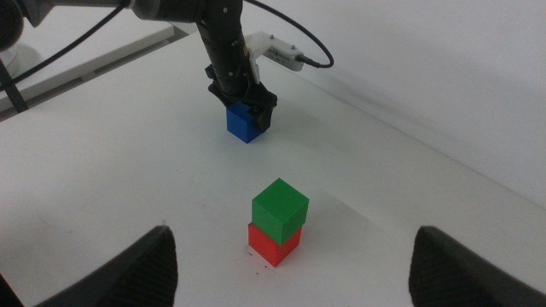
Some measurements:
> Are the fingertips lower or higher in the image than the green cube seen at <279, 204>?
lower
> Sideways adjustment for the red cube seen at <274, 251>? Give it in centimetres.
0.7 centimetres to the left
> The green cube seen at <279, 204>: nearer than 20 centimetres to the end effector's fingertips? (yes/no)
no
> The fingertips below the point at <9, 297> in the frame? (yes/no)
no
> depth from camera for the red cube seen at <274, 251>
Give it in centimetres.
49.2 centimetres
